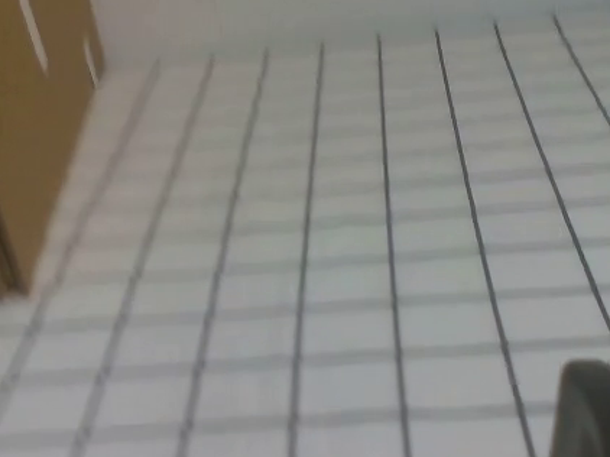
Q1. Which is more close to camera, the spot at 234,276 or the spot at 72,447?
1) the spot at 72,447
2) the spot at 234,276
A1. 1

Q2. How far off is the spot at 555,61 from whoever took this picture?
1) 67.1 cm
2) 46.3 cm
A2. 1

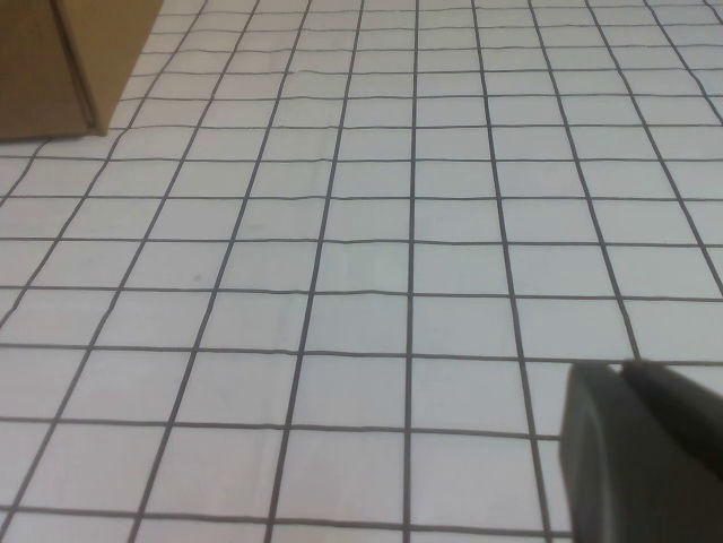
Q3. Which is more close to camera, the spot at 113,361 or the spot at 73,480?
1) the spot at 73,480
2) the spot at 113,361
A3. 1

Q4. How far off is the spot at 66,287 from whoever took this picture?
1) 34.4 cm
2) 24.0 cm
A4. 1

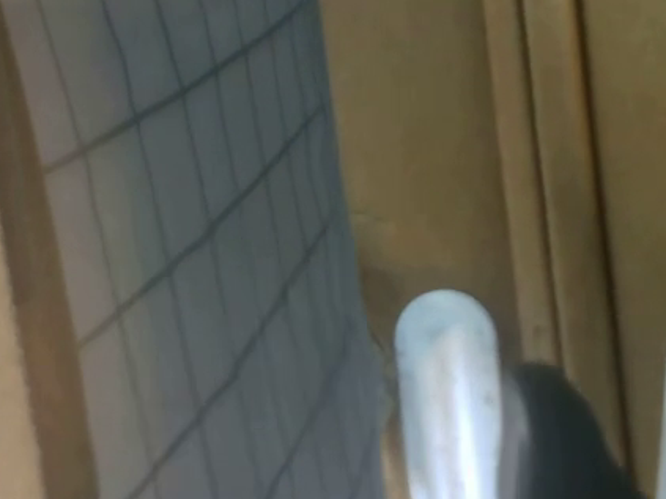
Q5. Which is more close to camera, the spot at 490,383 or the spot at 87,354?
1) the spot at 87,354
2) the spot at 490,383
A5. 2

Q6. How far off is the spot at 413,125 from whoever took this picture?
1) 15.1 cm
2) 59.6 cm
3) 118.6 cm
4) 30.0 cm
A6. 1

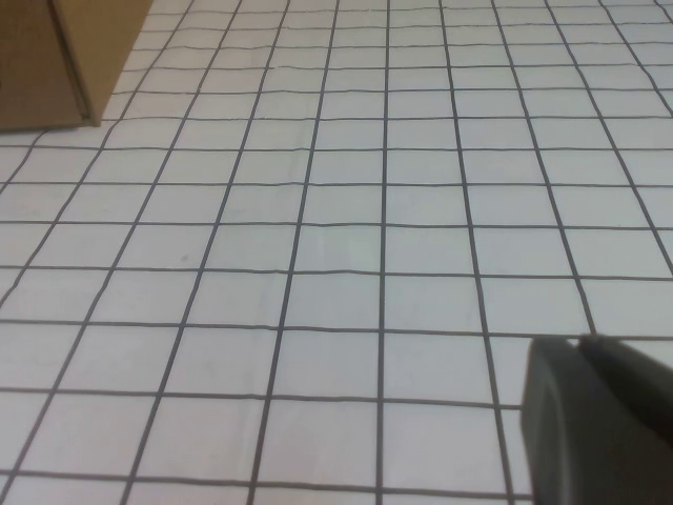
Q7. Which is more close to camera, the spot at 260,98 or the spot at 74,420?
1) the spot at 260,98
2) the spot at 74,420
A7. 2

Q8. How far off is the spot at 246,159 from whoever took this picture?
1) 41.5 cm
2) 73.1 cm
A8. 1

